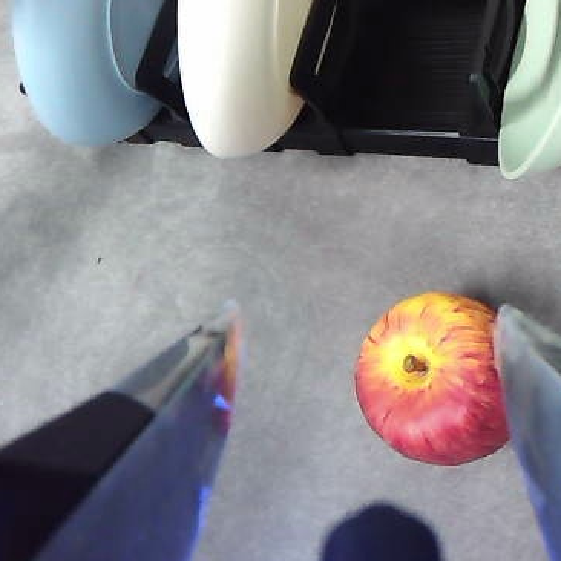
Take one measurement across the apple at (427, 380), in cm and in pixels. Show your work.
Physical size ≈ 6.7 cm
Endpoints: (418, 296), (437, 463)
Size in pixels = √((437 - 418)² + (463 - 296)²) = 168 px
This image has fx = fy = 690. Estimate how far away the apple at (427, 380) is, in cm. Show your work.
Distance = focal length × physical size / size in pixels = 690 × 6.7 / 168 = 27.5 cm
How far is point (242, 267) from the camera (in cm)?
42.0
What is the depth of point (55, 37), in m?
0.342
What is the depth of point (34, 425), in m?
0.452
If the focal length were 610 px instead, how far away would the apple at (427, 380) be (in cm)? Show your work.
Distance = focal length × physical size / size in pixels = 610 × 6.7 / 168 = 24.3 cm
